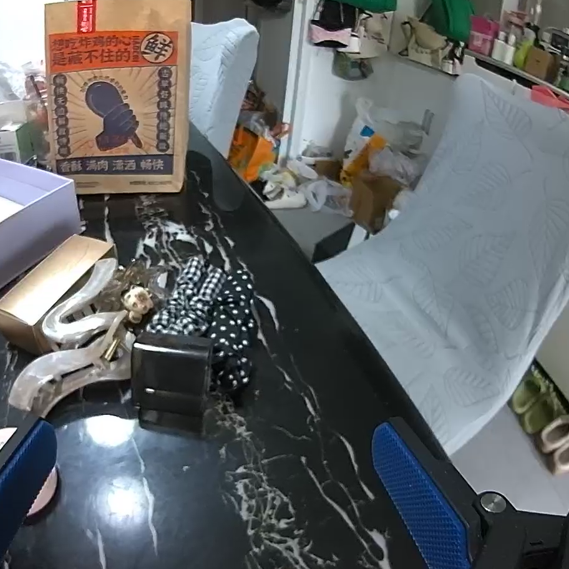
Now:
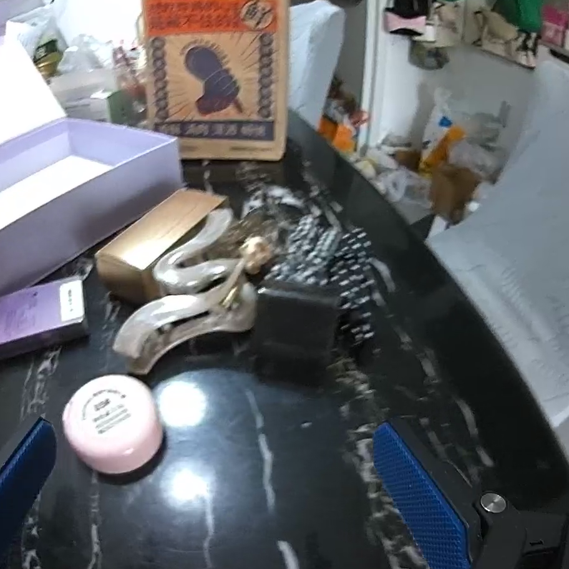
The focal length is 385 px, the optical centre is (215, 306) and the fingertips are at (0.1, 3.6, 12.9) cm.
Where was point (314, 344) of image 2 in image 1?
[189, 393]
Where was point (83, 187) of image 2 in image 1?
out of view
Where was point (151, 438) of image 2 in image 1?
[45, 486]
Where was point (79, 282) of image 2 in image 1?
out of view
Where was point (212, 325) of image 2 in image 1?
[97, 375]
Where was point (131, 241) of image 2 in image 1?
[22, 295]
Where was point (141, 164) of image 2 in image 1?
[39, 209]
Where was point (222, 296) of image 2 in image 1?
[103, 349]
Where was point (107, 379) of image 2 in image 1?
[5, 431]
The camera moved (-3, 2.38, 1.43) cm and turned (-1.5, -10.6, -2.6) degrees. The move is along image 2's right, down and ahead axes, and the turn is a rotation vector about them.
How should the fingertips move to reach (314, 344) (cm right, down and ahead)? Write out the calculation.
Same point in image 1: (189, 393)
Lens distortion: too large to triangulate
Depth ≈ 19.7 cm
Right of the camera = (x − centre x) × depth / focal length = (314 − 215) × 19.7 / 385 = 5.1 cm
Down from the camera = (y − centre y) × depth / focal length = (344 − 306) × 19.7 / 385 = 1.9 cm
From the fingertips = (right, down, depth) − fingertips = (5.1, 1.9, 19.7) − (0.1, 3.6, 12.9) = (5.0, -1.7, 6.8) cm
Is that point where the fingertips would close? no
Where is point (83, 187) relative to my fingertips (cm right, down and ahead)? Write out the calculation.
Same point in image 1: out of view, so can't triangulate
Depth ≈ 28.2 cm
Right of the camera ≈ -10.4 cm
Down from the camera ≈ -9.4 cm
From the fingertips = (right, down, depth) − fingertips = (-10.4, -9.4, 28.2) − (0.1, 3.6, 12.9) = (-10.5, -13.0, 15.3) cm
Is that point where the fingertips would close? no
